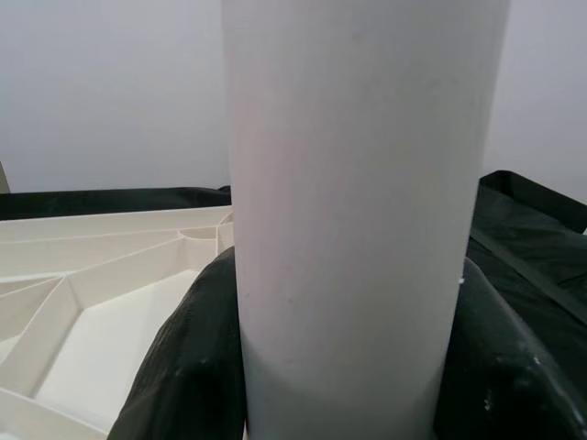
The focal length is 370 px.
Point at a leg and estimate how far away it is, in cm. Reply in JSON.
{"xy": [357, 183], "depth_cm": 5.1}
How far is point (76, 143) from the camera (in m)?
0.482
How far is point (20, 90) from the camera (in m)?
0.462
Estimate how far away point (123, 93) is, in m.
0.468
